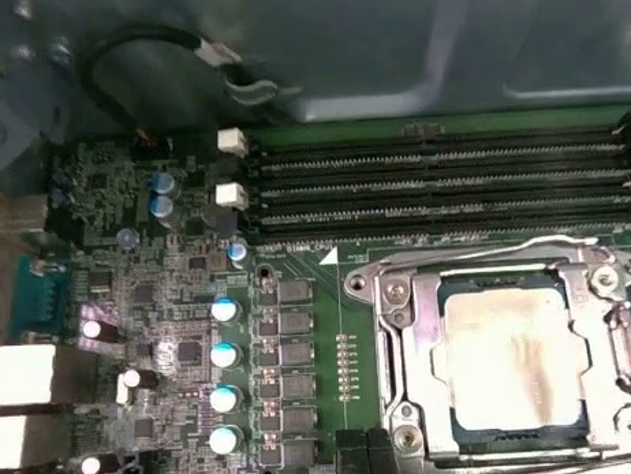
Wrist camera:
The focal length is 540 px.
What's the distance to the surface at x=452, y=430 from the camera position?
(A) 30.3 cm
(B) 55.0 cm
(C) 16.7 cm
(C)
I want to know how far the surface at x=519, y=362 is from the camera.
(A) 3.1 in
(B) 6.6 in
(B)
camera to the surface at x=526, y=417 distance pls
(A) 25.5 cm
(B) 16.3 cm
(B)
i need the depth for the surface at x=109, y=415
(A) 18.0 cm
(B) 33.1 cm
(A)
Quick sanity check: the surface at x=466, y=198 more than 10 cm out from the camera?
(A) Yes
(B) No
(A)
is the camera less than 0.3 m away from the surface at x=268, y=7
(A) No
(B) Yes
(B)
